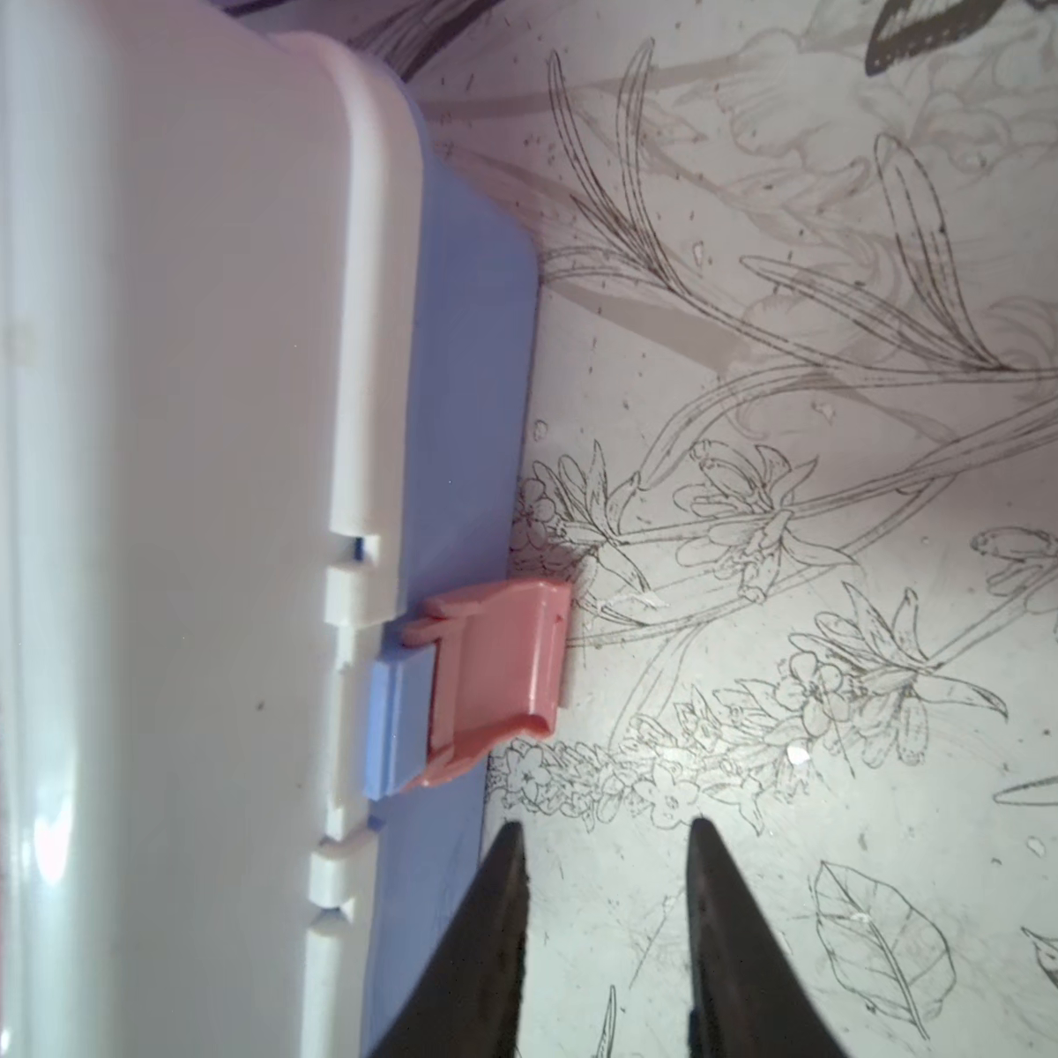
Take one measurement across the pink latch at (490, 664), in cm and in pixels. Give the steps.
Actual span ≈ 4.4 cm
Edge pixels: (483, 584), (498, 743)
Span in the image = √((498 - 483)² + (743 - 584)²) = 160 px
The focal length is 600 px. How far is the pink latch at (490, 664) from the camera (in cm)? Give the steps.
Distance = focal length × actual span / span in the image = 600 × 4.4 / 160 = 16.5 cm
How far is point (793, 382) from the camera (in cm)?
16.4
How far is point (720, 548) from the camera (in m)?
0.176
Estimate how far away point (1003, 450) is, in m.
0.148
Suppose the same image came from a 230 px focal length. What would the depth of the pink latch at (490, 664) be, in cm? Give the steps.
Distance = focal length × actual span / span in the image = 230 × 4.4 / 160 = 6.3 cm
